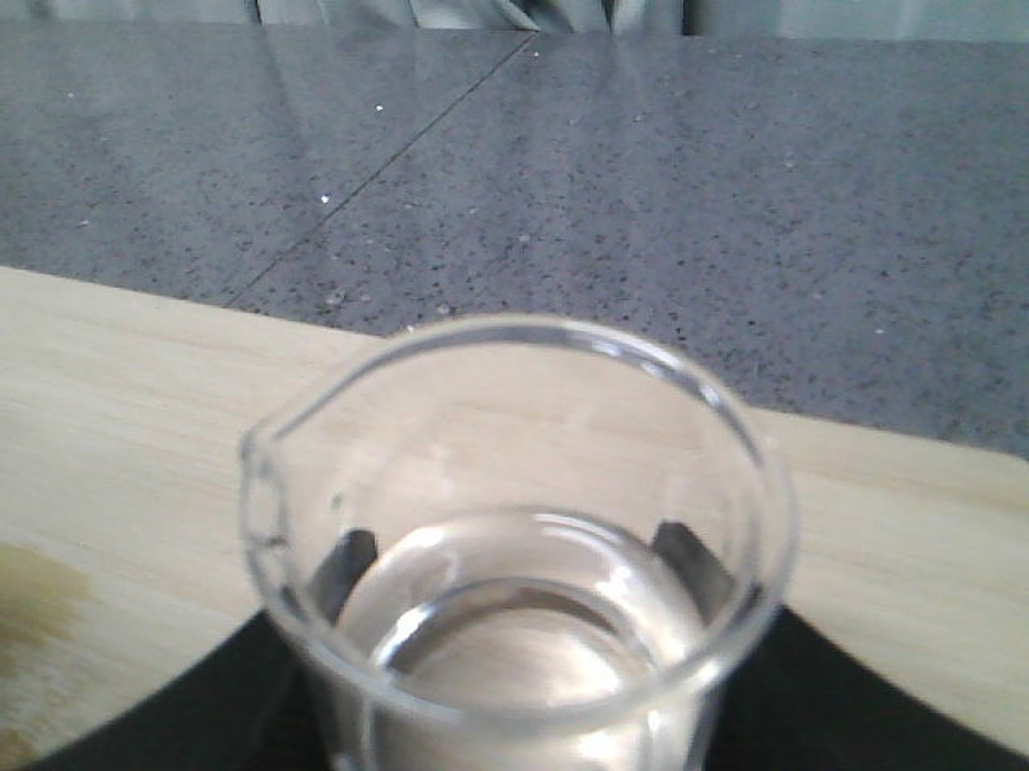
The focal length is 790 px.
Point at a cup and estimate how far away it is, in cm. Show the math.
Position in the image: (520, 526)
Opposite edges: (245, 542), (795, 542)
Span in pixels = 795 - 245 = 550 px
Real span: about 9.7 cm
Depth = focal length * real span / span in pixels = 790 * 9.7 / 550 = 13.9 cm
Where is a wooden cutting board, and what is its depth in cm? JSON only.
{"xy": [131, 392], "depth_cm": 19.0}
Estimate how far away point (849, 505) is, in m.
0.14
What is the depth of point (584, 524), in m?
0.15
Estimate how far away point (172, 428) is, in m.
0.18
